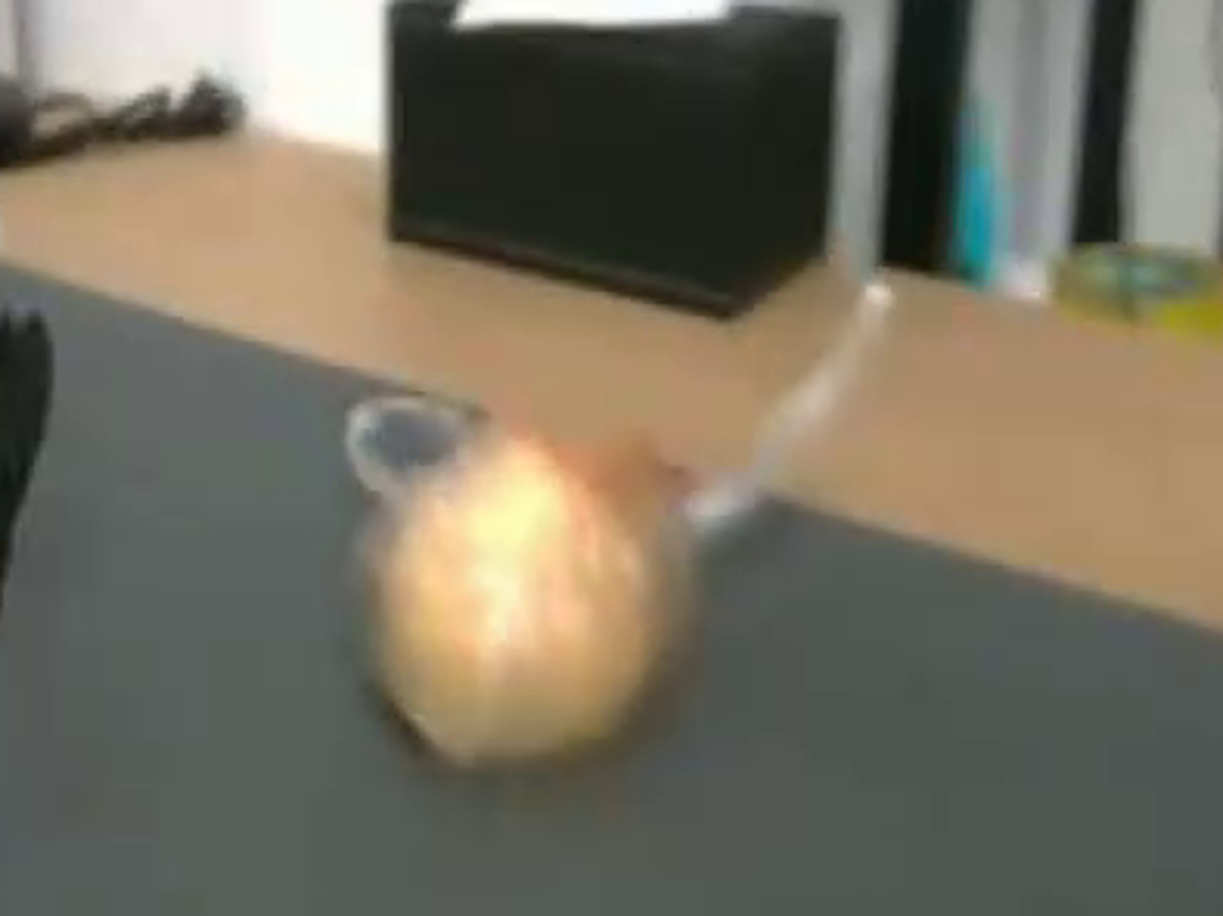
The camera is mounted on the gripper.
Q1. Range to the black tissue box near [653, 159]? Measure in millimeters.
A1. That's 699 mm.

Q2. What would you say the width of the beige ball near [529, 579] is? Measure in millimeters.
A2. I'd estimate 85 mm.

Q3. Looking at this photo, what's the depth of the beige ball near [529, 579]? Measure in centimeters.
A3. Around 39.5 cm.

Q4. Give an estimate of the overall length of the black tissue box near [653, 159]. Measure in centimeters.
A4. 22.2 cm end to end.

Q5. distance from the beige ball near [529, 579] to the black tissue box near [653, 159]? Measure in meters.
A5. I'd say 0.330 m.

